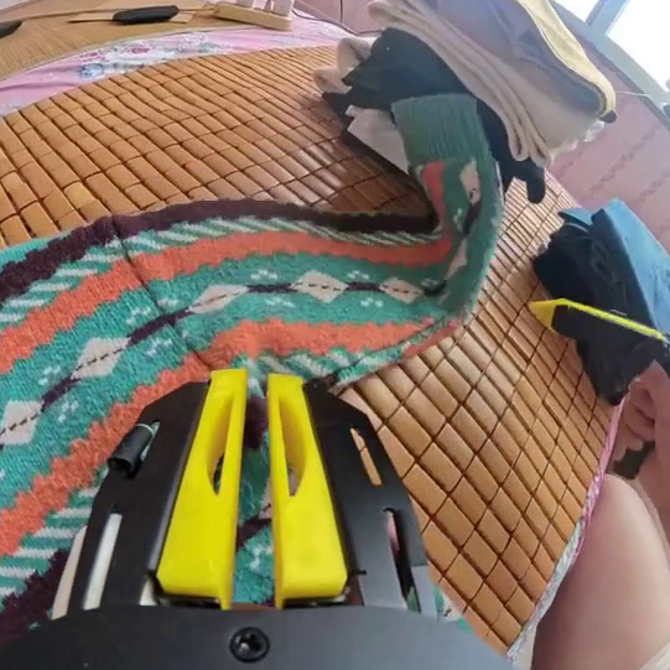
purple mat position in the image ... not in this picture
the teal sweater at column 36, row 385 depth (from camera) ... 17.5cm
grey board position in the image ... not found
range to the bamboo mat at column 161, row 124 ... 37.1cm
